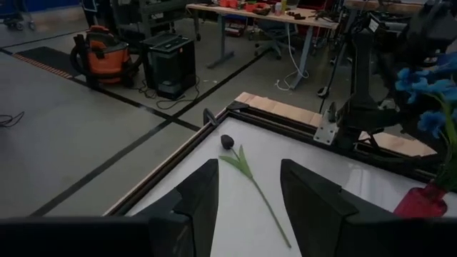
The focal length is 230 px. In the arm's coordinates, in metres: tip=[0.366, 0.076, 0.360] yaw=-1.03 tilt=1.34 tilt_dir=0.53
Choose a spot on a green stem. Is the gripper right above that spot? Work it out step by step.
Green stem: pixel (276, 221)
Spot straight below the gripper: below the image
Offset right in the image ≈ 0.109 m
Offset up in the image ≈ 0.221 m
Image right, in the arm's axes = (cos(yaw), sin(yaw)) = (cos(-1.03), sin(-1.03)) = (0.515, -0.857)
Image up, in the arm's axes = (-sin(yaw), cos(yaw)) = (0.857, 0.515)
Move = offset right × image right + offset up × image up = 0.109 × (0.515, -0.857) + 0.221 × (0.857, 0.515) = (0.246, 0.020) m
Target = tip + move = (0.366, 0.076) + (0.246, 0.020) = (0.612, 0.096) m
Distance to move = √(0.246² + 0.020²) = 0.247 m
Lined up (within 0.02 m)? 0.247 ≥ 0.02, so no
